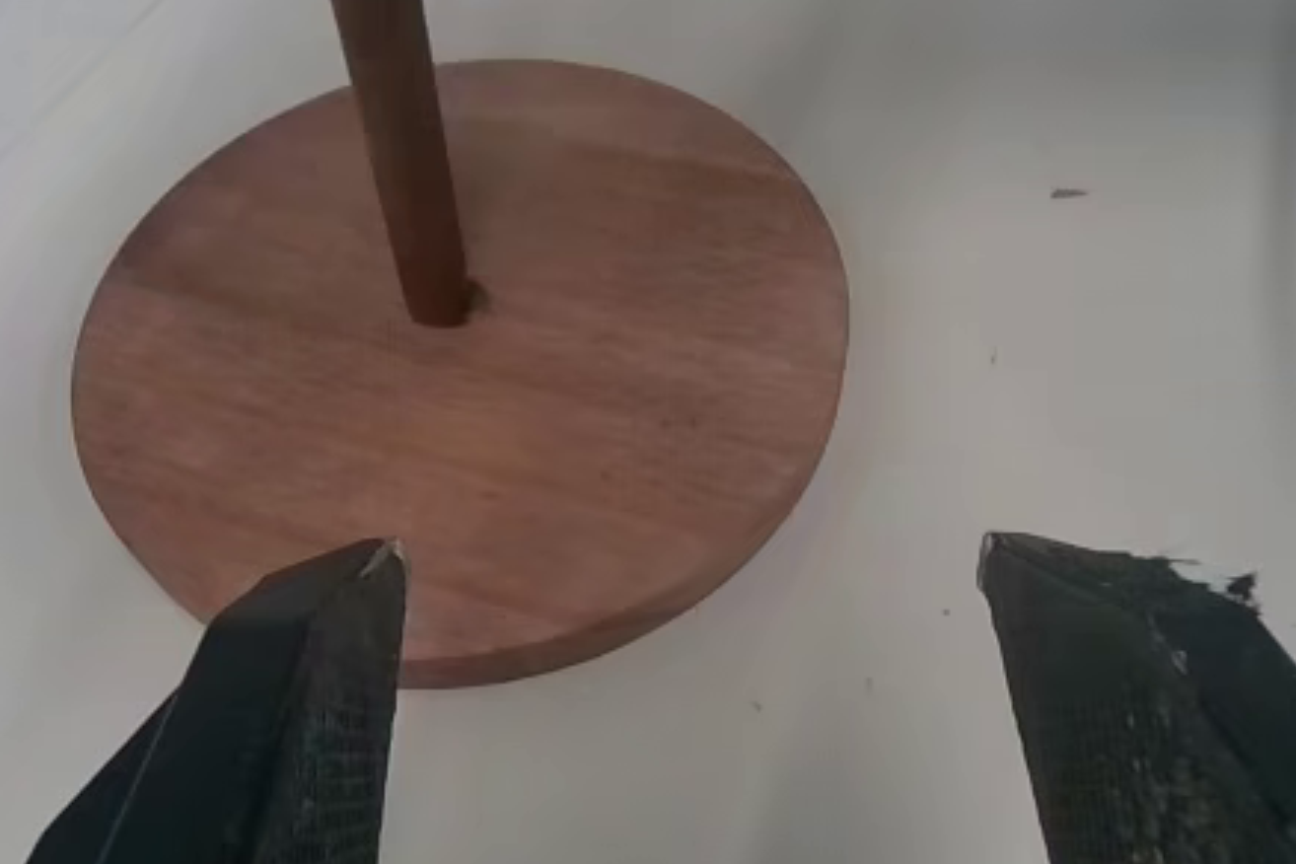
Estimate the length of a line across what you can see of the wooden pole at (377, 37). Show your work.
Real size ≈ 1.2 cm
Endpoints: (341, 46), (424, 26)
Apparent size = √((424 − 341)² + (46 − 26)²) = 85 px
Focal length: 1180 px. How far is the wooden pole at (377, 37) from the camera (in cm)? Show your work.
Depth = focal length × real size / apparent size = 1180 × 1.2 / 85 = 16.7 cm
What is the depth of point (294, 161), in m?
0.24
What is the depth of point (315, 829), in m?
0.07
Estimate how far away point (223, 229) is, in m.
0.23
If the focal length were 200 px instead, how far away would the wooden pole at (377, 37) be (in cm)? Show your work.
Depth = focal length × real size / apparent size = 200 × 1.2 / 85 = 2.8 cm
